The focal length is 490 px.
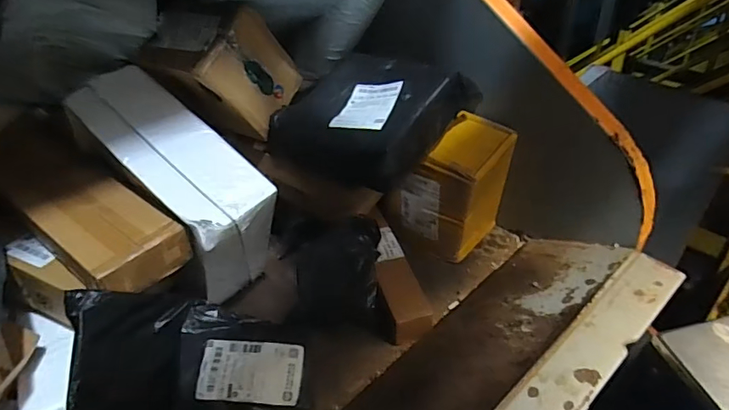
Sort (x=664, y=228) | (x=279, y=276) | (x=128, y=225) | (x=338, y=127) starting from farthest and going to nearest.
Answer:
(x=664, y=228) → (x=279, y=276) → (x=338, y=127) → (x=128, y=225)

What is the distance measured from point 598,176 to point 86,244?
27.61 inches

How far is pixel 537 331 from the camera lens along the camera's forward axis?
25.01 inches

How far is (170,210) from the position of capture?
1.975ft

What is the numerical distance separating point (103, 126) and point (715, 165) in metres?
1.54

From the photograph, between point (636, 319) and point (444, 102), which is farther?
point (444, 102)

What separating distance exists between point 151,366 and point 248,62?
1.374 feet

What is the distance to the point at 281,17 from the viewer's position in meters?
0.73

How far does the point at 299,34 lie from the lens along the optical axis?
793 mm

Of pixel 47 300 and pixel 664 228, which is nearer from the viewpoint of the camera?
pixel 47 300

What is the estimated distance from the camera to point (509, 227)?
0.90 meters

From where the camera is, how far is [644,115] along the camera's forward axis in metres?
1.39

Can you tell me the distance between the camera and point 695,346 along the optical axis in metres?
0.54

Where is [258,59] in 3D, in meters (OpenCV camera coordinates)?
(-0.151, -0.205, 0.692)

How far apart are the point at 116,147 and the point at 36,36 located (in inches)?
6.59

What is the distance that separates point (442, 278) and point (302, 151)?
1.032ft

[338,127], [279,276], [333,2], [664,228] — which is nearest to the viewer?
[338,127]

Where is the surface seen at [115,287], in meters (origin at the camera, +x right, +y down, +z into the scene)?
(-0.291, 0.096, 0.561)

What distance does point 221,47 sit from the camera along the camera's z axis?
0.63 meters

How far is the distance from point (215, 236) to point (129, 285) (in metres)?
0.12

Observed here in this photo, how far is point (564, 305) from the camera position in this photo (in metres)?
0.66

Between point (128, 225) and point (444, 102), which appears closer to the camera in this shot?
point (128, 225)

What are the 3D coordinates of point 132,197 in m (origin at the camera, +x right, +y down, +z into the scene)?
(-0.308, -0.010, 0.640)
